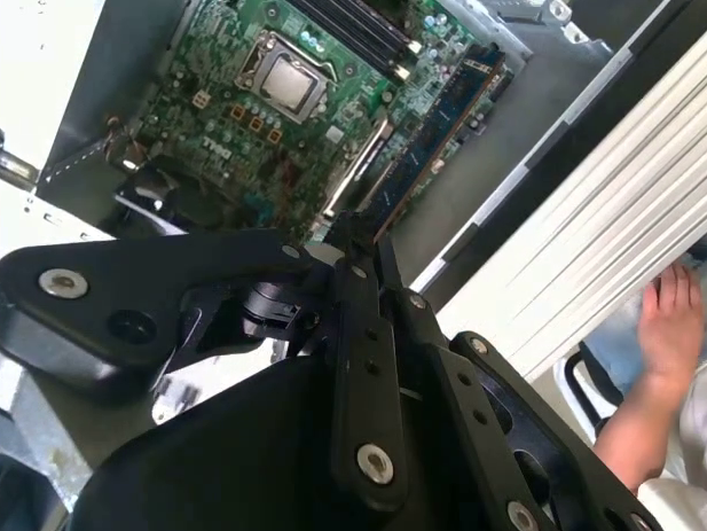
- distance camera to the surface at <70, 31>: 0.233 m
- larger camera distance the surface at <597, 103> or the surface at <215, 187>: the surface at <215, 187>
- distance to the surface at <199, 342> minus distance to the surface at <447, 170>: -0.320 m
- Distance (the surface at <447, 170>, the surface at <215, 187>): 0.204 m
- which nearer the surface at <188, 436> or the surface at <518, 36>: the surface at <188, 436>
